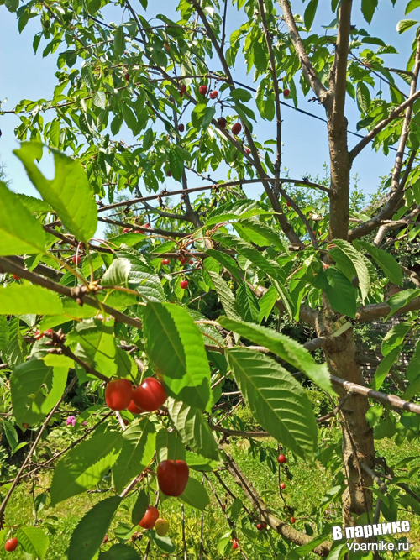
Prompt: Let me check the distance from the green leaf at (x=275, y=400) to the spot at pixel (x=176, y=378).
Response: Roughly 6.0 centimeters

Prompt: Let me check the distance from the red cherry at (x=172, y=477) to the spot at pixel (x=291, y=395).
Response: Roughly 11.7 centimeters

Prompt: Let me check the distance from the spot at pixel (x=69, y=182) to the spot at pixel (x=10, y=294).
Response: Roughly 6.7 centimeters

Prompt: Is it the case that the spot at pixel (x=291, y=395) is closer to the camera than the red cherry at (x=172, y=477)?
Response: Yes

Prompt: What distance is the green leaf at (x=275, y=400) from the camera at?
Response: Roughly 28.3 centimeters

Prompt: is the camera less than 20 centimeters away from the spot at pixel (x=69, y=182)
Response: No

